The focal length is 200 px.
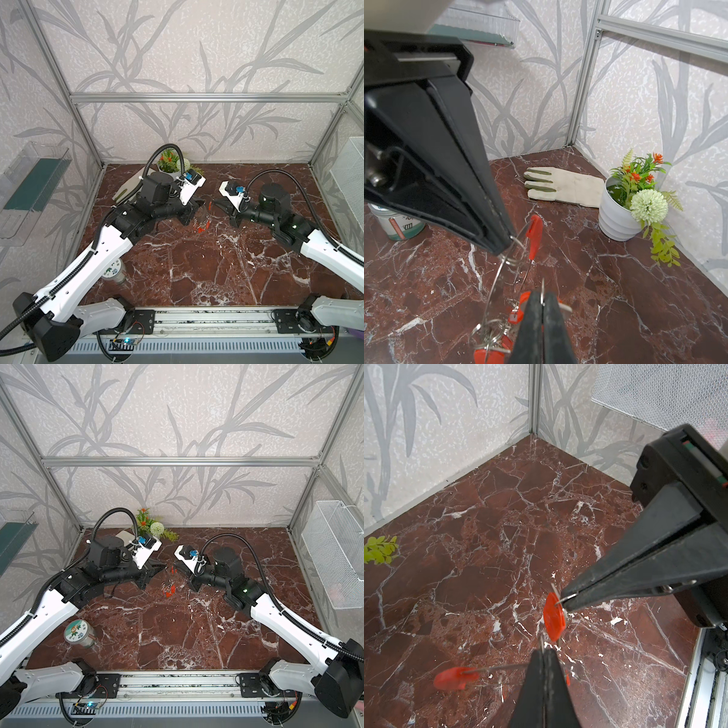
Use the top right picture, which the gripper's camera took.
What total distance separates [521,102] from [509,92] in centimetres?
5.7

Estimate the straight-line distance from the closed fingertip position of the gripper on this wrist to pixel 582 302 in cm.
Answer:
35.5

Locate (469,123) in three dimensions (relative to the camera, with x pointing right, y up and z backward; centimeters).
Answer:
(-3.7, 2.6, -9.8)

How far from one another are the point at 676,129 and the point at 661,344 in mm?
444

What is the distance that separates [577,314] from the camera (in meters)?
0.38

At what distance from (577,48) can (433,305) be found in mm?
766

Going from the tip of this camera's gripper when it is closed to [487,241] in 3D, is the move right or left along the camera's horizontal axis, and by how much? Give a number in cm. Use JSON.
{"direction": "left", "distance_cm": 2.6}

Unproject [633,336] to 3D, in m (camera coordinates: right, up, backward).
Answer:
(0.156, -0.259, -0.369)

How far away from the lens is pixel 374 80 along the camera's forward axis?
69 millimetres

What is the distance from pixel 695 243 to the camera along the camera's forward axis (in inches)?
21.17

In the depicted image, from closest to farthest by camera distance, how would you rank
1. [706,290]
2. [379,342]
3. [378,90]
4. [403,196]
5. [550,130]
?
[378,90] → [403,196] → [379,342] → [706,290] → [550,130]

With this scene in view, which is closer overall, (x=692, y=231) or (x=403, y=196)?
(x=403, y=196)

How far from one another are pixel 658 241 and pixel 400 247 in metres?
0.52

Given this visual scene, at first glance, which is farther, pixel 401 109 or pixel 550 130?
pixel 550 130

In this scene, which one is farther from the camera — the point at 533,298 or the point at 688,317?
the point at 688,317

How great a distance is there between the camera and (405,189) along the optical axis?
0.348 feet

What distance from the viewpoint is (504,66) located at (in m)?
0.61

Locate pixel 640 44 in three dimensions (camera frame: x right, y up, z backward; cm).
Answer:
(25.5, 35.0, -56.7)

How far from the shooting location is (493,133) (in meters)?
0.72

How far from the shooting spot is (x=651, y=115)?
0.58m

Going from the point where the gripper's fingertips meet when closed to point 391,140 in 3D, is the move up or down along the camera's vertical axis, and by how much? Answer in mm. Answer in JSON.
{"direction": "up", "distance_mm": 66}

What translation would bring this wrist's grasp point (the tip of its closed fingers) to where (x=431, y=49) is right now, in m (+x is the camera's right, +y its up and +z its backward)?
(-0.054, 0.115, -0.009)

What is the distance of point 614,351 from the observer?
1.142 feet

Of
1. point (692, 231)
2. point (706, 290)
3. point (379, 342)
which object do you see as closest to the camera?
point (379, 342)

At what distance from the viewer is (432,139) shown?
0.08 meters

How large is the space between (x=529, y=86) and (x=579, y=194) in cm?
37.6

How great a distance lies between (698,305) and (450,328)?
48.5 cm
